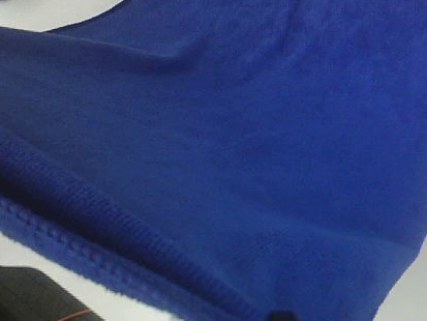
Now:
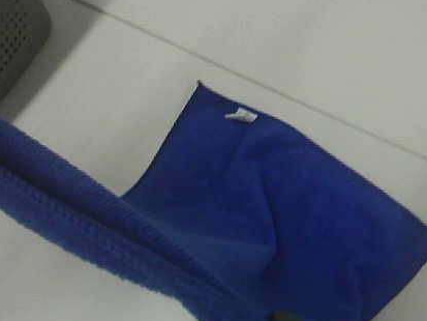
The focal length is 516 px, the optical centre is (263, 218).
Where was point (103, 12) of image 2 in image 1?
out of view
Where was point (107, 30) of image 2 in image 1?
out of view
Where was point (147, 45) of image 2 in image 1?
out of view
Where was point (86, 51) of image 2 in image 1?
out of view
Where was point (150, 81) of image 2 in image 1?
out of view
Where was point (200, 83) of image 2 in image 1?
out of view
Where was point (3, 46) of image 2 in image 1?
out of view
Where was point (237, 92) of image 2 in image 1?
out of view
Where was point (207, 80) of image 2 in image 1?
out of view
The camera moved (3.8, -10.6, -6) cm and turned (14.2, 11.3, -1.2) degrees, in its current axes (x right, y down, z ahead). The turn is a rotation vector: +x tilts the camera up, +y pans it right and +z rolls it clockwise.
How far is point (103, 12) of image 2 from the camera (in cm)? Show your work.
In image 1: out of view, so can't triangulate
Depth: about 68.3 cm
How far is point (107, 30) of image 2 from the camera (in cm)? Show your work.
In image 1: out of view, so can't triangulate
Depth: about 67.2 cm
